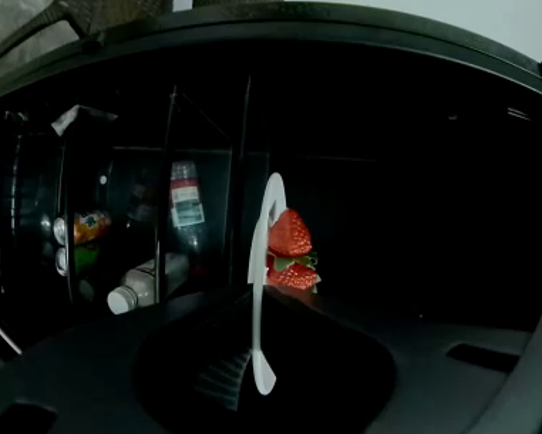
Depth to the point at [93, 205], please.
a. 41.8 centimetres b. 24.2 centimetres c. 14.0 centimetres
a.
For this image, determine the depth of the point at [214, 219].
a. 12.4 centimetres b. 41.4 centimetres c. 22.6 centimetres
b.
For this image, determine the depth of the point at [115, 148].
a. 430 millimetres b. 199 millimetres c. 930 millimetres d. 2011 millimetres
a.
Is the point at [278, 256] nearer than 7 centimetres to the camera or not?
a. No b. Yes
a.
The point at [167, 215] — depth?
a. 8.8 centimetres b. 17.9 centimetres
b.
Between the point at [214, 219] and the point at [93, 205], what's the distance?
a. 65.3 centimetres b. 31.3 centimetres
b.
